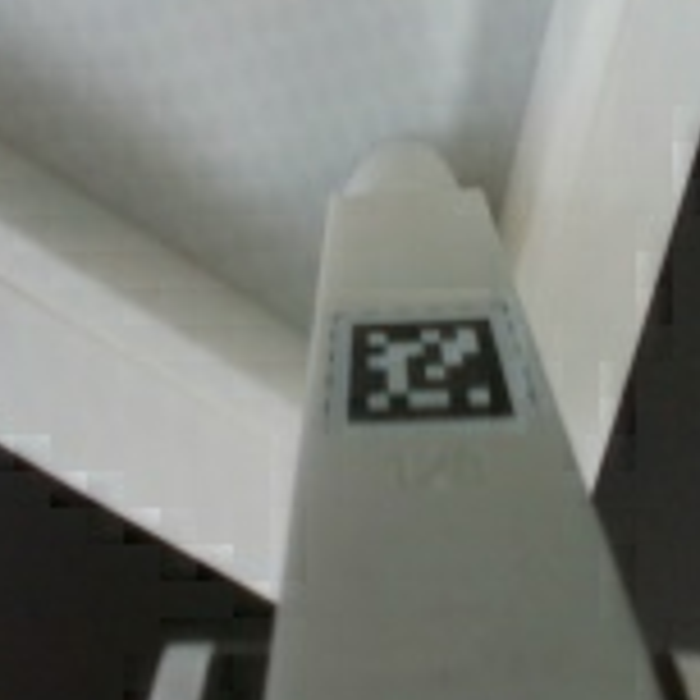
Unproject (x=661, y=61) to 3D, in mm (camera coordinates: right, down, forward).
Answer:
(61, -32, 139)

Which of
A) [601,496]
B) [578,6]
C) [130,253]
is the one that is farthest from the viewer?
[601,496]

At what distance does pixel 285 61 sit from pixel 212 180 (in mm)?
24

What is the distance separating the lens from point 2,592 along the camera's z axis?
0.644ft

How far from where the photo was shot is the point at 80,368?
15.4 cm

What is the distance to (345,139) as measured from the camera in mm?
171

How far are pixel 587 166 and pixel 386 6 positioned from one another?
2.00 inches

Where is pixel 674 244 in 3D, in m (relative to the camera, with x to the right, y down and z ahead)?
(0.080, -0.015, 0.174)

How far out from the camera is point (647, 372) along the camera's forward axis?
0.593 feet

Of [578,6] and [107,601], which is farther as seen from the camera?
[107,601]

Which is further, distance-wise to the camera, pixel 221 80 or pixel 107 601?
pixel 107 601

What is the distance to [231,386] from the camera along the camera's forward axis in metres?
0.155

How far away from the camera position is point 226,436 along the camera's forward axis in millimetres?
156

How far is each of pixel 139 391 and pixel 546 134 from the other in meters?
0.090

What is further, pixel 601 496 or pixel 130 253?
pixel 601 496

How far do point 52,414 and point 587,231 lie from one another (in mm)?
114

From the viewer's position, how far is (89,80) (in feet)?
0.556

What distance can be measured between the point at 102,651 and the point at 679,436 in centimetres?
15.6

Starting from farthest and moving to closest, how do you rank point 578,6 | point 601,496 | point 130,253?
point 601,496 → point 130,253 → point 578,6

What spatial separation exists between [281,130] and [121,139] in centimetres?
3.7

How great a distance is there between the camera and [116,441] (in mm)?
157

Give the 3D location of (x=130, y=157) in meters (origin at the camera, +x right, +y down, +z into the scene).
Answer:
(-0.052, -0.026, 0.173)

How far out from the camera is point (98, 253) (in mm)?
160
